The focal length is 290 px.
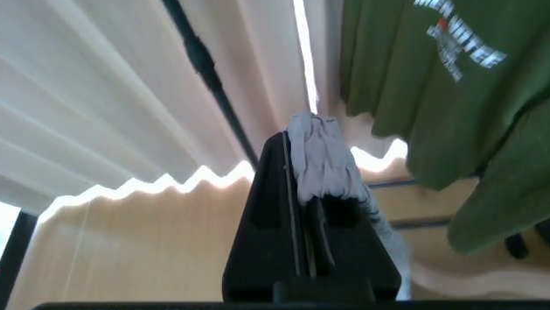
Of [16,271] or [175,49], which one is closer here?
[175,49]

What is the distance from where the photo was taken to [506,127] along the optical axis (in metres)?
0.373

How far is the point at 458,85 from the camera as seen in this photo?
41.5 centimetres

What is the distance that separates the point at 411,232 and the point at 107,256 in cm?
126.6

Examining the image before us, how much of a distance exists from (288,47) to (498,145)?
0.432 meters

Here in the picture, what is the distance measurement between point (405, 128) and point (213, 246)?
0.865 m

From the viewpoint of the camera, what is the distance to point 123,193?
1356mm

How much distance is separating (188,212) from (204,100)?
602mm

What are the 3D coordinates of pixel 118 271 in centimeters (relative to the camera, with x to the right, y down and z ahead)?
(-67.4, 49.9, 118.9)

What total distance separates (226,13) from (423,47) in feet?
1.271

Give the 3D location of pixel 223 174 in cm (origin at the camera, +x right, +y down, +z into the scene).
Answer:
(-23.0, 8.6, 124.1)

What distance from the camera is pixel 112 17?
1.729 ft

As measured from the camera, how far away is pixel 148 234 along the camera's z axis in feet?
4.060

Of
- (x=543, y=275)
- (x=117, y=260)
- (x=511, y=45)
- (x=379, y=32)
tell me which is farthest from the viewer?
(x=117, y=260)

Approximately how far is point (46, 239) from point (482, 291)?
182.9 cm

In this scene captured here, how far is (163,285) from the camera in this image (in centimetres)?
112.1

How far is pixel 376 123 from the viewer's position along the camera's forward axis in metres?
0.703

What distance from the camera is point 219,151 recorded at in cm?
109.9

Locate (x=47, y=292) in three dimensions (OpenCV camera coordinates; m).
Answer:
(-1.007, 0.607, 1.214)

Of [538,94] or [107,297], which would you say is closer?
[538,94]

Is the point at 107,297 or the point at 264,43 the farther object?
the point at 107,297

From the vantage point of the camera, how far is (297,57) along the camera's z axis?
2.098 ft

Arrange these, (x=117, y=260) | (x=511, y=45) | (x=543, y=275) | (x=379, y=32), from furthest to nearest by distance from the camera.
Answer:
1. (x=117, y=260)
2. (x=543, y=275)
3. (x=379, y=32)
4. (x=511, y=45)
